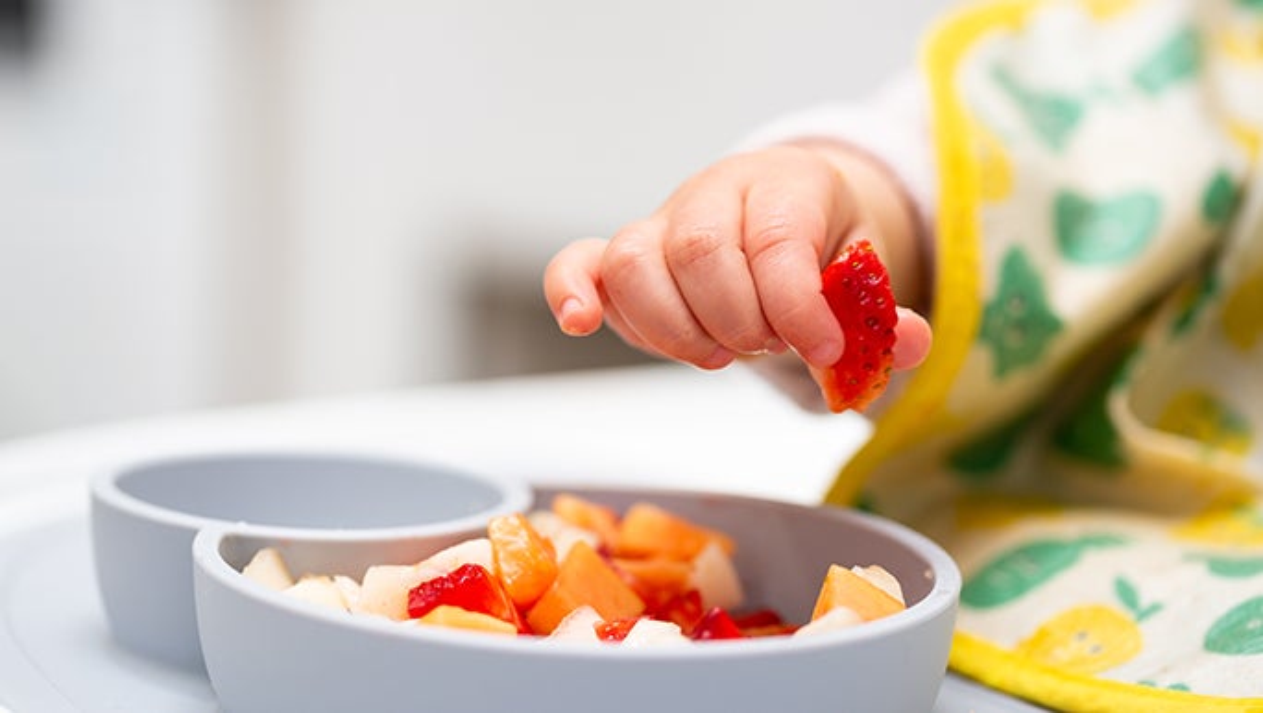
Jaw opening for the cantaloupe chunk at pixel column 584, row 590?
0.7 inches
Work out how long the strawberry piece in hand at pixel column 859, row 327 is.
1.1 inches
Roughly how far is the strawberry piece in hand at pixel column 859, row 327 from the cantaloupe chunk at pixel column 584, row 590 in the actual scene?
2.4 inches
how big is the orange melon cube at pixel column 663, row 534 lengthwise
0.8 inches
